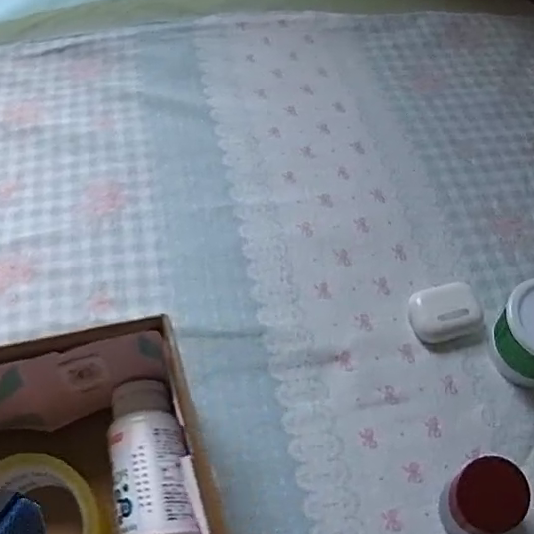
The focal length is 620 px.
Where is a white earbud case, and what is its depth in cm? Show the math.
Location: (443, 310)
Edge pixels: (408, 323), (481, 305)
Size in pixels = √((481 − 408)² + (323 − 305)²) = 75 px
Real size ≈ 6.0 cm
Depth = focal length × real size ÷ size in pixels = 620 × 6.0 ÷ 75 = 49.6 cm
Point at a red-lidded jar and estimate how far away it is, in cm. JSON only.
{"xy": [488, 498], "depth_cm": 37.1}
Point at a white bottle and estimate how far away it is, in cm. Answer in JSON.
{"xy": [152, 482], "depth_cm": 34.8}
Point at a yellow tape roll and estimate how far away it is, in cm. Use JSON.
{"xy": [66, 512], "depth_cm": 37.7}
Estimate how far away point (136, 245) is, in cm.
48.8
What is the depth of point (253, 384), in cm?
44.0
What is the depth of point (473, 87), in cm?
62.5
